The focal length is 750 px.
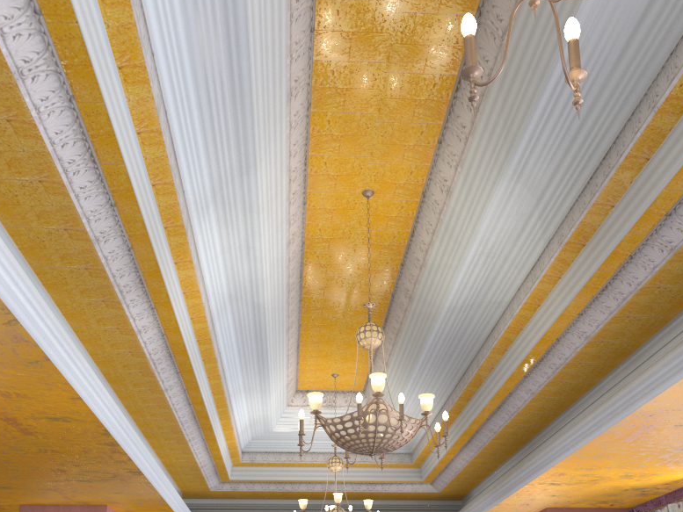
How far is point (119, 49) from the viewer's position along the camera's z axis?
3689 millimetres

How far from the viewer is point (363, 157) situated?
19.1ft

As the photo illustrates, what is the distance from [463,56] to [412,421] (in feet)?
7.32

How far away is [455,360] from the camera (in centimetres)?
767

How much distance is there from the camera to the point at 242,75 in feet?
14.4

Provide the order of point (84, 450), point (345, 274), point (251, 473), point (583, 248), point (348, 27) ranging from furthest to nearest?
point (251, 473), point (345, 274), point (84, 450), point (583, 248), point (348, 27)

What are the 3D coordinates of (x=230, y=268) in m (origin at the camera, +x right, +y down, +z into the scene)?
(-0.86, 0.10, 6.10)

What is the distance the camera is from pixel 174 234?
501 cm

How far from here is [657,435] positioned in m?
6.15

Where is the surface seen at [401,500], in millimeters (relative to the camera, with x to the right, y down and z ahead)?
(949, 3688, 11265)

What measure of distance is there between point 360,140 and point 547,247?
1.48 metres

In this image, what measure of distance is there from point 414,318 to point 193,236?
2.77m

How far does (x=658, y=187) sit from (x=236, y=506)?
8.59 metres

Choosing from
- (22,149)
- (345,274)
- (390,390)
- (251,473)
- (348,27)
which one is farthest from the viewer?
(251,473)

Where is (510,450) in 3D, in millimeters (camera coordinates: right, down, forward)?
(1992, 2203, 8637)

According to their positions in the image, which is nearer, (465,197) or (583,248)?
(583,248)

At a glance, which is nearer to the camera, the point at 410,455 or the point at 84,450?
the point at 84,450

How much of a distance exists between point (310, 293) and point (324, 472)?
3878mm

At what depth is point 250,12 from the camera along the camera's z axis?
13.3 ft

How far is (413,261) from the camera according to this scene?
6873mm

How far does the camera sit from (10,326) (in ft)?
13.5

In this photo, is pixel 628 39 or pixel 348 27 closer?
pixel 628 39

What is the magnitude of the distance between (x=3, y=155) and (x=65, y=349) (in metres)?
1.29
